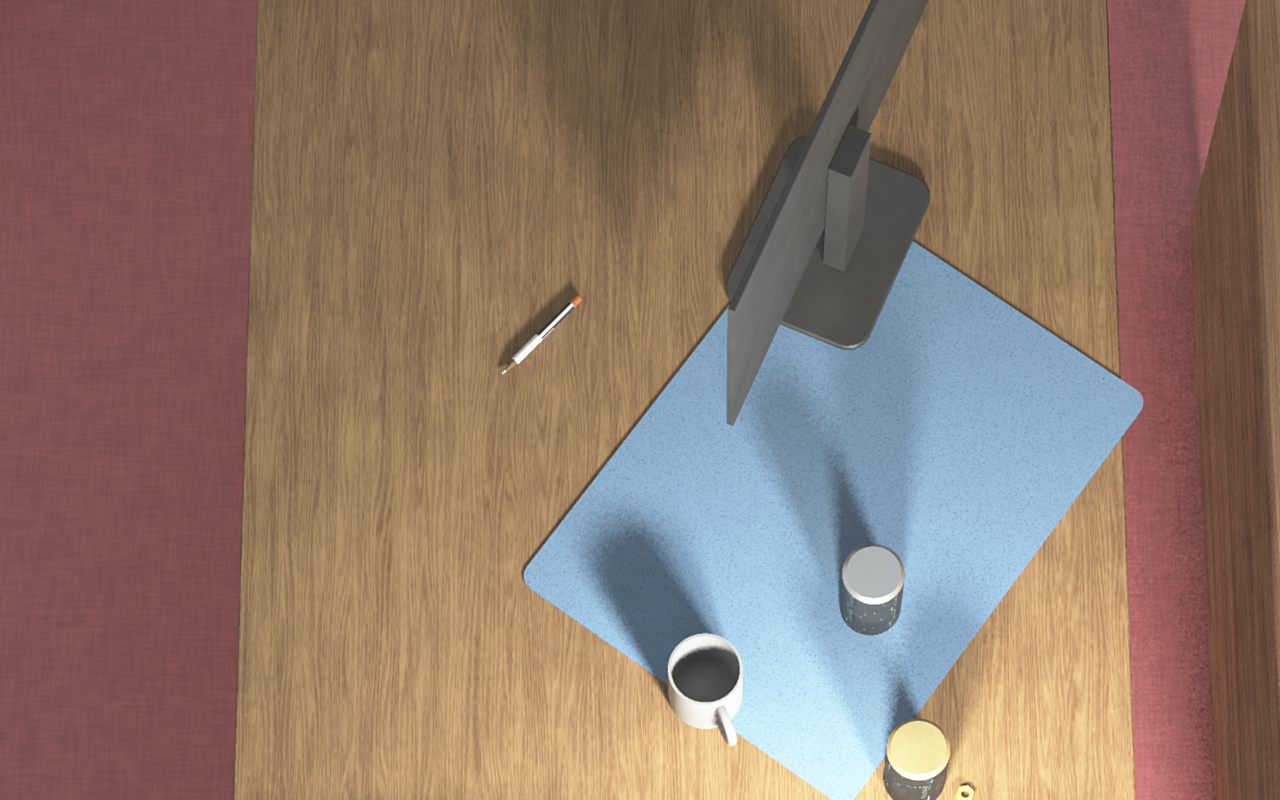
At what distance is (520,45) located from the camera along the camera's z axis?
5.463 m

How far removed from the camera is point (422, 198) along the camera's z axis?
17.721ft

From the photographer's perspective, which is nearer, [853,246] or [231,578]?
[853,246]

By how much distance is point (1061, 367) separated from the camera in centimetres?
532.0

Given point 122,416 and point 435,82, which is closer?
point 435,82

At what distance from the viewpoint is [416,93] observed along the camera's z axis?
17.864ft

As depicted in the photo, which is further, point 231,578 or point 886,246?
point 231,578

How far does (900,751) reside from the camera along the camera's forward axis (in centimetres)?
505.1

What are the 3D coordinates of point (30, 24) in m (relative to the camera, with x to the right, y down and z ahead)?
(-0.811, -0.500, 6.467)

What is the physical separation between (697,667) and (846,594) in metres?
0.192

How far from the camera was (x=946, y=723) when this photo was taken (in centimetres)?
518.7

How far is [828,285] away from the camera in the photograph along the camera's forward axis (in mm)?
5346

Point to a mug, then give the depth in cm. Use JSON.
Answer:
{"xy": [706, 683], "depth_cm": 519.9}

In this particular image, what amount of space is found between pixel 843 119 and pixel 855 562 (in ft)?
1.531

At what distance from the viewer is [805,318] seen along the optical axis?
5333 mm

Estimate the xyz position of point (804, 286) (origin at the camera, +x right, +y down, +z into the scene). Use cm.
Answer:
(18.1, -12.5, 534.6)

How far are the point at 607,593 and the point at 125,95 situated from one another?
4.877 ft

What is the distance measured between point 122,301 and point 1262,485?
1.608 metres

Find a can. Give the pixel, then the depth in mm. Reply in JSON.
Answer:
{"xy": [872, 589], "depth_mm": 5109}
